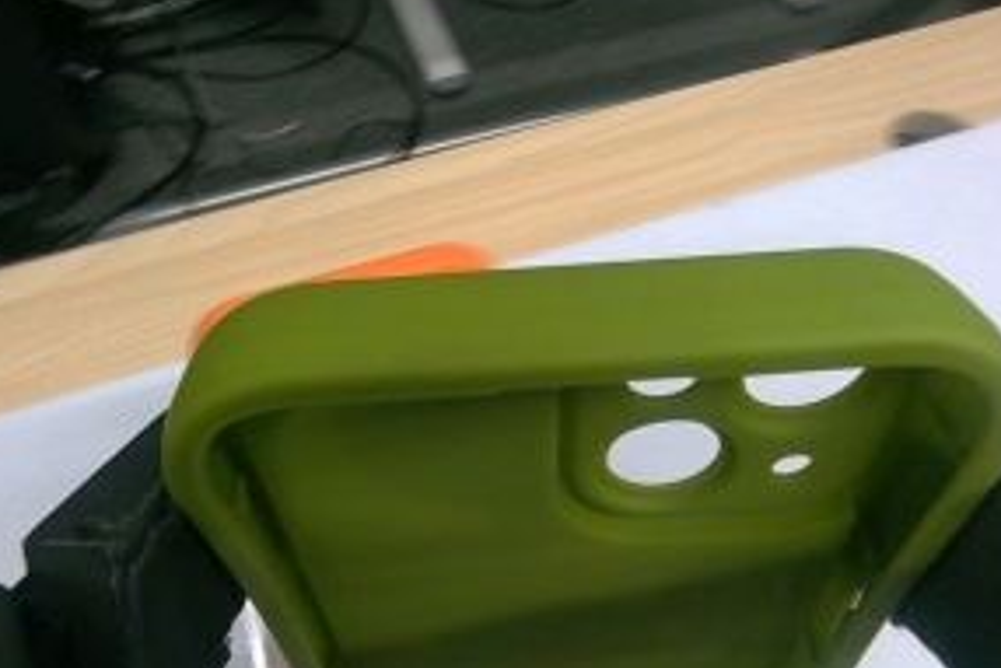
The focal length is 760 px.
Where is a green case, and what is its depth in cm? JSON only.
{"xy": [568, 634], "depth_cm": 9.7}
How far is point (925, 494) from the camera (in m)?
0.07
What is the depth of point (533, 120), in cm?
133.8
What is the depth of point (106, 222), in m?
1.25
